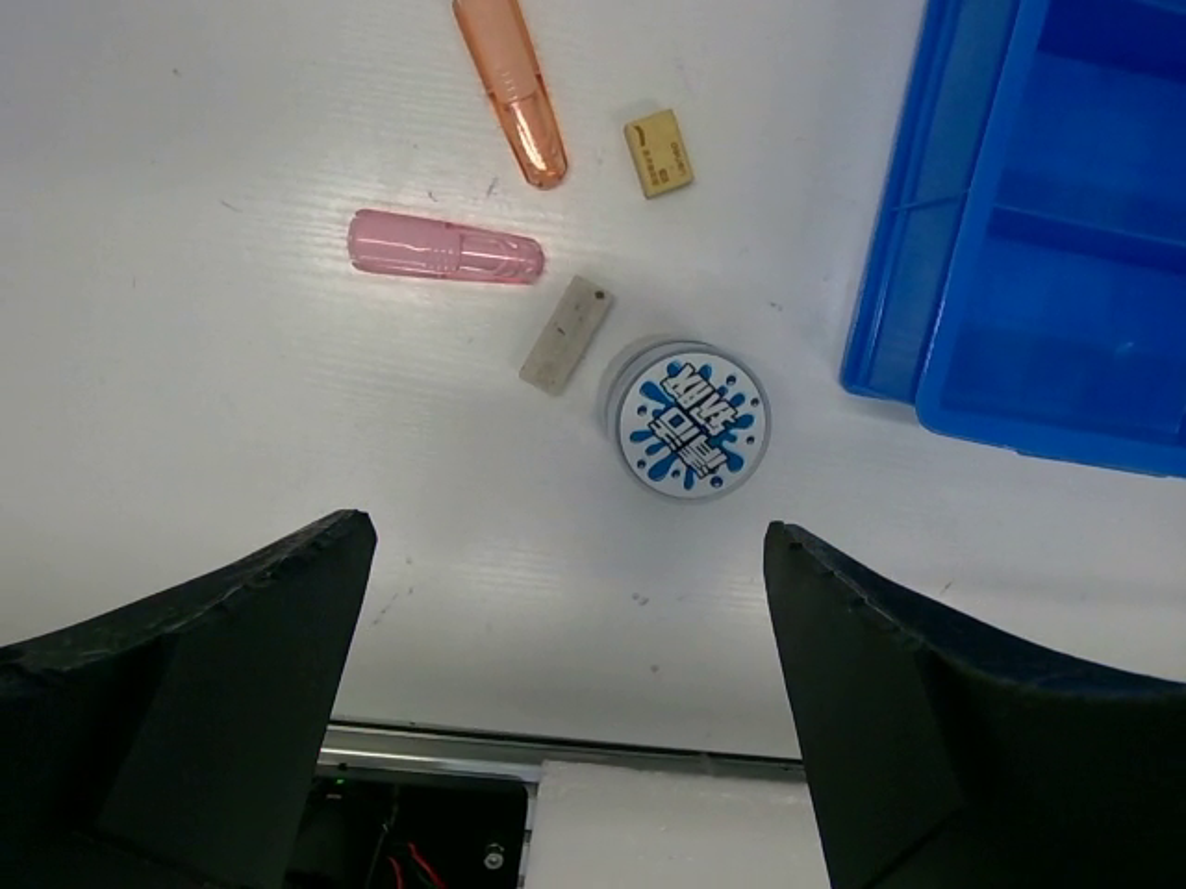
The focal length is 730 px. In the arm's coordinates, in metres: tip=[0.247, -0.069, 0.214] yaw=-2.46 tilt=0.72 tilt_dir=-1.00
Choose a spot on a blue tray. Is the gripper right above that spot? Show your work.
Blue tray: at (1023, 304)
Where the gripper would land: (541, 414)
Offset right in the picture ≈ 0.234 m
Offset up in the picture ≈ 0.055 m
Picture right, in the arm's axes = (cos(yaw), sin(yaw)) = (cos(-2.46), sin(-2.46)) = (-0.777, -0.630)
Picture up, in the arm's axes = (-sin(yaw), cos(yaw)) = (0.630, -0.777)
Move = offset right × picture right + offset up × picture up = 0.234 × (-0.777, -0.630) + 0.055 × (0.630, -0.777) = (-0.147, -0.190) m
Target = tip + move = (0.247, -0.069) + (-0.147, -0.190) = (0.100, -0.259) m
Distance to move = √((-0.147)² + (-0.190)²) = 0.240 m
Lined up (within 0.02 m)? 0.240 ≥ 0.02, so no
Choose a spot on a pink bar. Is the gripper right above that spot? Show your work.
Pink bar: at (390, 241)
Where the gripper would land: (541, 414)
Offset right in the picture ≈ -0.066 m
Offset up in the picture ≈ 0.077 m
Picture right, in the arm's axes = (cos(yaw), sin(yaw)) = (cos(-2.46), sin(-2.46)) = (-0.777, -0.630)
Picture up, in the arm's axes = (-sin(yaw), cos(yaw)) = (0.630, -0.777)
Move = offset right × picture right + offset up × picture up = -0.066 × (-0.777, -0.630) + 0.077 × (0.630, -0.777) = (0.100, -0.018) m
Target = tip + move = (0.247, -0.069) + (0.100, -0.018) = (0.347, -0.087) m
Distance to move = √(0.100² + (-0.018)²) = 0.102 m
Lined up (within 0.02 m)? 0.102 ≥ 0.02, so no
